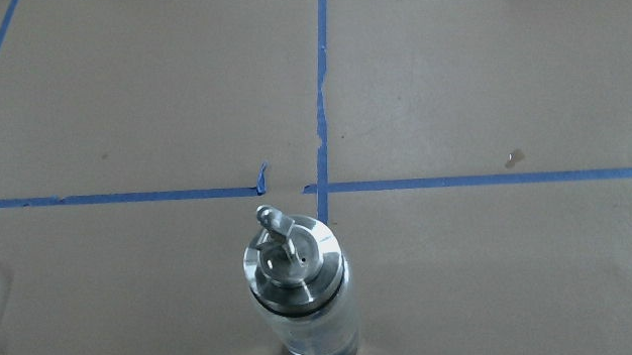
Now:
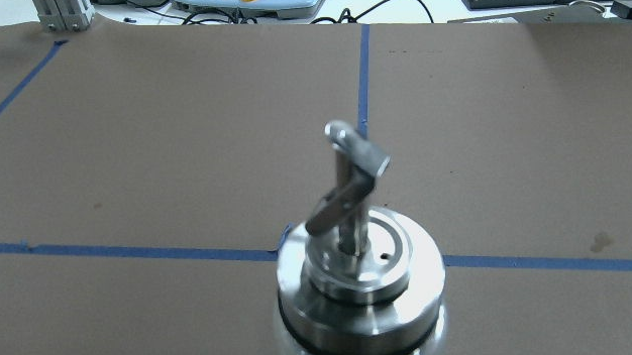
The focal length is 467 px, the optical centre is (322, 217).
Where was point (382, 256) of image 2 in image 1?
[302, 259]
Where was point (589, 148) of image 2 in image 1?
[521, 63]
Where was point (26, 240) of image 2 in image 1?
[55, 193]
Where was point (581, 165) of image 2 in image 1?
[511, 83]
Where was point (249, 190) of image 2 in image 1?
[228, 131]
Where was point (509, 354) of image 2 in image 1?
[431, 257]
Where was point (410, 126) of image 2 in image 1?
[365, 51]
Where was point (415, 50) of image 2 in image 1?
out of view
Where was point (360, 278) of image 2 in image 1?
[291, 274]
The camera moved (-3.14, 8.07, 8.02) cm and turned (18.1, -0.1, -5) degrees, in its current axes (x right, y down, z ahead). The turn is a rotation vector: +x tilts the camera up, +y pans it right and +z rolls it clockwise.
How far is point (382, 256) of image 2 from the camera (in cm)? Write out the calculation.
Same point in image 1: (302, 259)
Lens distortion: small
With the camera's turn undone = (302, 259) rotated by (-18.1, 0.1, 5) degrees = (290, 415)
Parallax in y = 415 − 256 = 159 px
Pixels from centre = 415 − 217 = 198 px
Depth = (focal length × move down − pixels from centre × move ahead) / parallax = (467 × 8.07 − 198 × 8.02) / 159 = (3768.69 − 1587.96) / 159 = 2180.73 / 159 = 13.7 cm
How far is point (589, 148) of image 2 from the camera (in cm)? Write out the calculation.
Same point in image 1: (521, 63)
Lens distortion: small
With the camera's turn undone = (521, 63) rotated by (-18.1, 0.1, 5) degrees = (519, 232)
Parallax in y = 232 − 148 = 84 px
Pixels from centre = 232 − 217 = 15 px
Depth = (focal length × move down − pixels from centre × move ahead) / parallax = (467 × 8.07 − 15 × 8.02) / 84 = (3768.69 − 120.3) / 84 = 3648.39 / 84 = 43.4 cm
